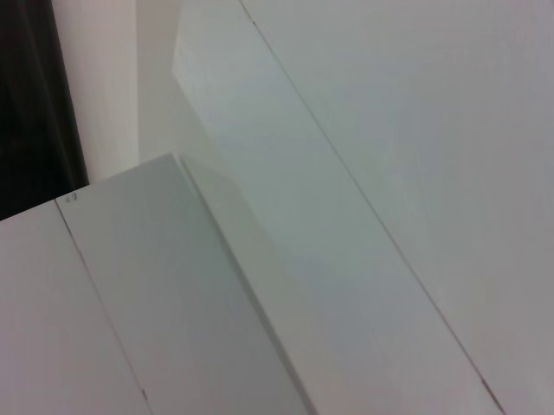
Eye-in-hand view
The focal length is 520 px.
Given the surface at x=415, y=241 and the surface at x=19, y=215, the farther one from the lens is the surface at x=19, y=215.
The camera is separated from the surface at x=267, y=14 by 73 cm.
The camera is separated from the surface at x=7, y=93 by 360 cm.
